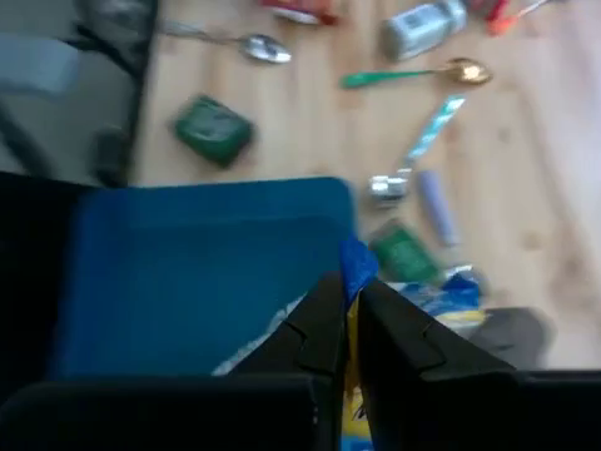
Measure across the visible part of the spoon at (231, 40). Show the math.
Physical span: about 18.5 cm
Edges: (161, 25), (291, 54)
Apparent span = sqrt((291 - 161)^2 + (54 - 25)^2) = 133 px
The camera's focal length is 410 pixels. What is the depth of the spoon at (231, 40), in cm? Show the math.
Distance = focal length * physical span / apparent span = 410 * 18.5 / 133 = 57.0 cm
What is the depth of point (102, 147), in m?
0.457
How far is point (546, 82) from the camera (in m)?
0.544
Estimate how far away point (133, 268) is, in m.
0.428
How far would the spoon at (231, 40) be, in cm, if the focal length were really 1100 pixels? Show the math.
Distance = focal length * physical span / apparent span = 1100 * 18.5 / 133 = 153.0 cm
